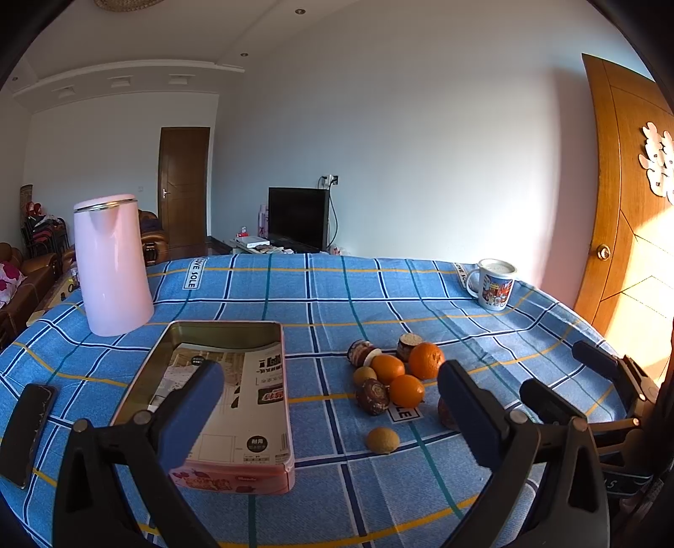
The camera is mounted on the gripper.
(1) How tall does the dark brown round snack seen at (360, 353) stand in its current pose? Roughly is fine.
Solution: 3 cm.
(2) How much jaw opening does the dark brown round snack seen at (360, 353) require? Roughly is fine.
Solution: 3 cm.
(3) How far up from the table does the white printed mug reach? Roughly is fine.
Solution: 9 cm.
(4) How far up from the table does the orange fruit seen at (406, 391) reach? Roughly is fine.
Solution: 3 cm.
